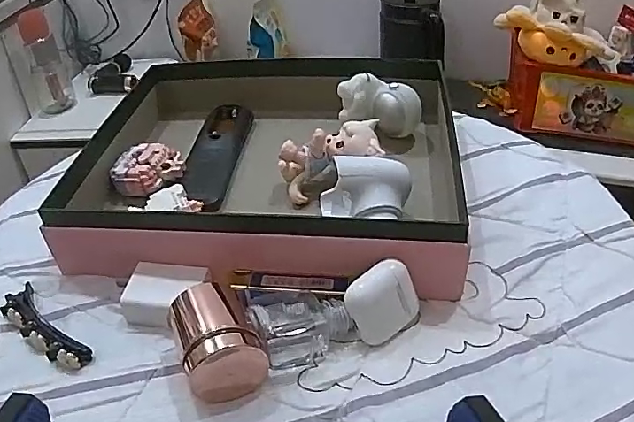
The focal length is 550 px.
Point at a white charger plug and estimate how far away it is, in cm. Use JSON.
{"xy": [153, 305], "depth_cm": 32.9}
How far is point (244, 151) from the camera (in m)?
0.467
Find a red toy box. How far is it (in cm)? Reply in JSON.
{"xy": [587, 97], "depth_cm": 88.9}
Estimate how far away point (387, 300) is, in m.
0.295
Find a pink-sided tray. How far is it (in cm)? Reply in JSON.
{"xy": [255, 261], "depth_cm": 33.5}
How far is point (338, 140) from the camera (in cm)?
38.9
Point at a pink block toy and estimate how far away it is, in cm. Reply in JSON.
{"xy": [149, 168], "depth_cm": 42.4}
